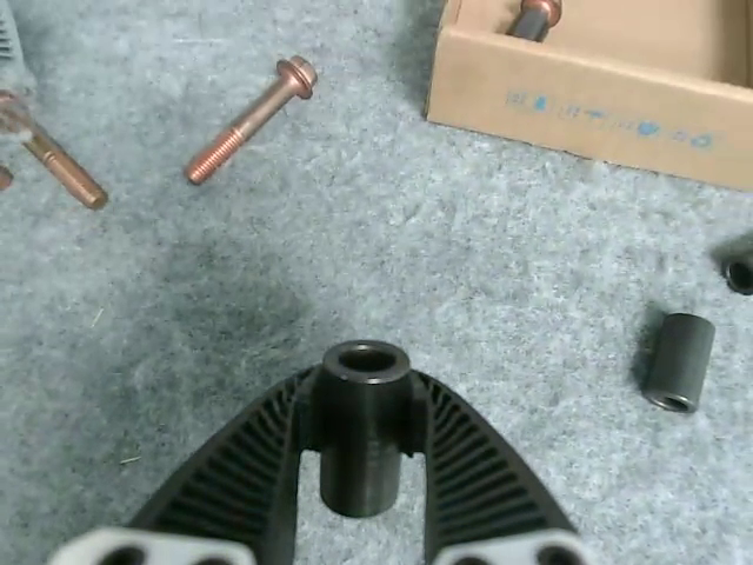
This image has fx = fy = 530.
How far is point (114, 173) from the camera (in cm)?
23.1
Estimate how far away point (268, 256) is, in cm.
21.8
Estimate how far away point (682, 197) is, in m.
0.236
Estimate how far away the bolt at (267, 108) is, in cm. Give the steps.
Real span ≈ 7.1 cm
Opposite edges: (204, 181), (308, 62)
Span in pixels = √((308 - 204)² + (181 - 62)²) = 158 px
Distance = focal length · real span / span in pixels = 530 · 7.1 / 158 = 23.8 cm
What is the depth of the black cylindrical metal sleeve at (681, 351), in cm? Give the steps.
Real span ≈ 3.6 cm
Opposite edges: (667, 408), (691, 314)
Span in pixels = √((691 - 667)² + (408 - 314)²) = 97 px
Distance = focal length · real span / span in pixels = 530 · 3.6 / 97 = 19.7 cm
